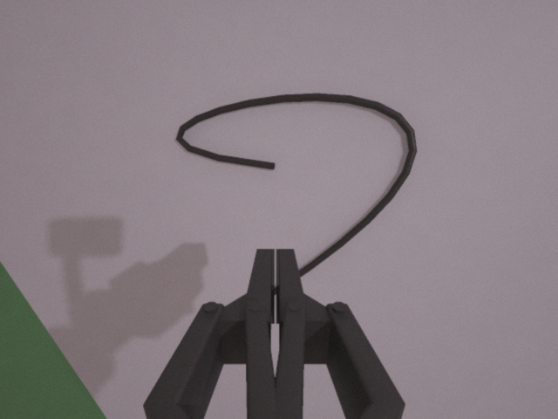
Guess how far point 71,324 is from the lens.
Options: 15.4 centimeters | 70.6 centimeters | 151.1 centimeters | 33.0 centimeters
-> 33.0 centimeters
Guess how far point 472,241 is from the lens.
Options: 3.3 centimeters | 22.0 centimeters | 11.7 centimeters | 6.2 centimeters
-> 22.0 centimeters
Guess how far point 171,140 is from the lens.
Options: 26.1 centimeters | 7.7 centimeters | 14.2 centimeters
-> 26.1 centimeters
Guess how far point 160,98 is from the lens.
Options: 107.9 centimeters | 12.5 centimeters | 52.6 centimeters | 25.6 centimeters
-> 25.6 centimeters
